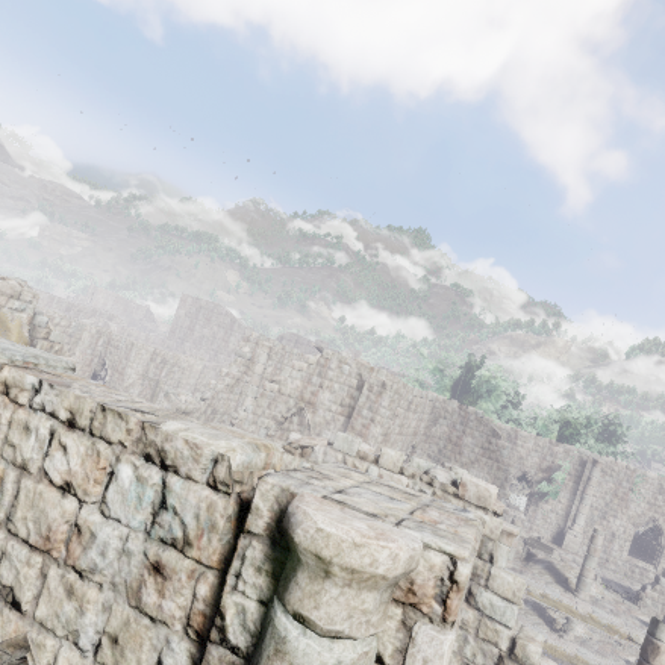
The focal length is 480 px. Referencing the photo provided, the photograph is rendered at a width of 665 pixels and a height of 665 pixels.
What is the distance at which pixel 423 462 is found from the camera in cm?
964

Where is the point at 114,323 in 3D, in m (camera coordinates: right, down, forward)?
(-23.04, -0.69, 52.38)

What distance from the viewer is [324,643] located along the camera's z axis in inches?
91.6

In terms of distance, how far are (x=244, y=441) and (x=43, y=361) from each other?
2397mm

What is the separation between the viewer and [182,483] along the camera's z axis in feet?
11.0

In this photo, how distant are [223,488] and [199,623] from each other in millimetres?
869

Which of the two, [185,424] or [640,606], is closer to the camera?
[185,424]

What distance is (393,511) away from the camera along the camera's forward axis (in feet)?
9.46

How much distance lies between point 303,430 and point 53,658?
59.2ft

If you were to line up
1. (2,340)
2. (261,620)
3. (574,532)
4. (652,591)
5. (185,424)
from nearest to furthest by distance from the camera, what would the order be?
(261,620), (185,424), (2,340), (652,591), (574,532)

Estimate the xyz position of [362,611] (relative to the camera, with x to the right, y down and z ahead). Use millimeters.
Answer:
(154, 1393, 2341)

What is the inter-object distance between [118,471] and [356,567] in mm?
2123

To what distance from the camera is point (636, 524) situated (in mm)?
31145

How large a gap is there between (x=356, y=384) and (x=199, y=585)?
1764cm

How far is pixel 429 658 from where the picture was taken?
7.66 feet

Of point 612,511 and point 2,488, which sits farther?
point 612,511

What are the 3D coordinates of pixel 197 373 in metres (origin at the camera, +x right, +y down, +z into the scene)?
(-10.09, 3.27, 36.83)

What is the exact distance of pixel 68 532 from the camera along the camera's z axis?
3627mm

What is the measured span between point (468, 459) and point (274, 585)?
87.6ft

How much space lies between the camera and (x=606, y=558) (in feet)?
103

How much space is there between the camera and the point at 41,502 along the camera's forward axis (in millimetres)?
3775

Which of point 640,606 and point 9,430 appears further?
point 640,606

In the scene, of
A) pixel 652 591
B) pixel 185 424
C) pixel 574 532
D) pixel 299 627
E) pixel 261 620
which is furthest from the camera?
pixel 574 532
